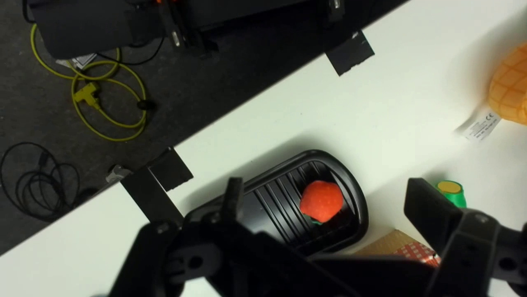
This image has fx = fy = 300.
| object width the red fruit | 5.1cm |
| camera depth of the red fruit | 37.9cm |
